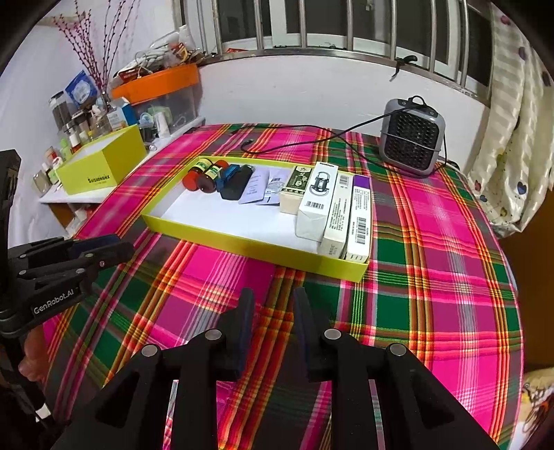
If this photo were printed and then turned round through a half circle, which side would the grey heater be on, right or left?
Left.
Is the horizontal gap from the grey heater to the left edge bigger than half the image width?
Yes.
